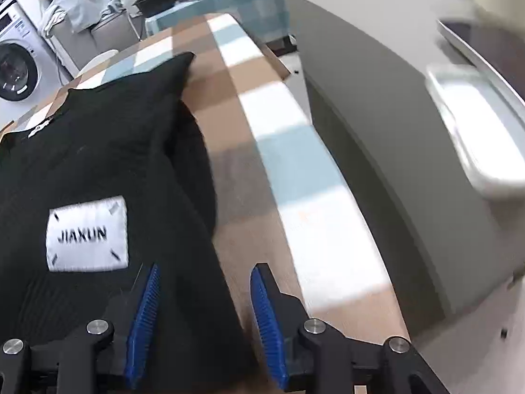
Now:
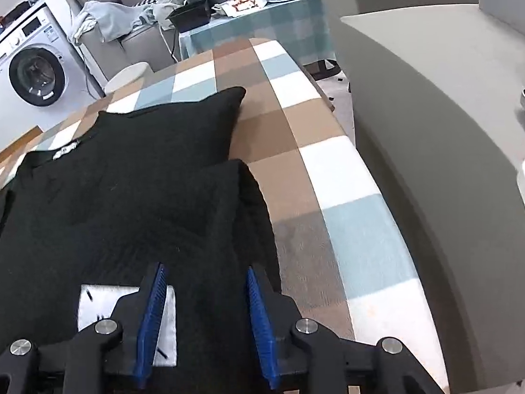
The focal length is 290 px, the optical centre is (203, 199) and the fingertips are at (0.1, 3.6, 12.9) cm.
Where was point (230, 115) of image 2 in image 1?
[180, 78]
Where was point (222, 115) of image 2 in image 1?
[173, 78]
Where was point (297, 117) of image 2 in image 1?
[240, 73]
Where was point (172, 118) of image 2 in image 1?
[131, 87]
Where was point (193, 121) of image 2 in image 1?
[149, 86]
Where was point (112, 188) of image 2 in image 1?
[78, 151]
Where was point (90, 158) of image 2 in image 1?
[60, 133]
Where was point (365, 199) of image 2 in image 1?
[297, 129]
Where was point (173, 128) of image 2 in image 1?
[133, 95]
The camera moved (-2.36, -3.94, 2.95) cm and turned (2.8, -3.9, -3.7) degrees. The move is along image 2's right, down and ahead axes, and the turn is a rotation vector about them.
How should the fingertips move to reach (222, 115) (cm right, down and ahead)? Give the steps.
Same point in image 1: (173, 78)
Lens distortion: too large to triangulate
Depth by eye ≈ 27.8 cm
Right of the camera ≈ 1.9 cm
Down from the camera ≈ -8.4 cm
Offset = (right, down, depth) - fingertips = (1.9, -8.4, 27.8) - (0.1, 3.6, 12.9) = (1.8, -12.0, 14.9) cm
If I closed now, would that point be between the fingertips? no
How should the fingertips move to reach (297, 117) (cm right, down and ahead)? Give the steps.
Same point in image 1: (240, 73)
Lens distortion: too large to triangulate
Depth by eye ≈ 26.6 cm
Right of the camera ≈ 9.3 cm
Down from the camera ≈ -8.1 cm
Offset = (right, down, depth) - fingertips = (9.3, -8.1, 26.6) - (0.1, 3.6, 12.9) = (9.2, -11.7, 13.7) cm
If I closed now, would that point be between the fingertips? no
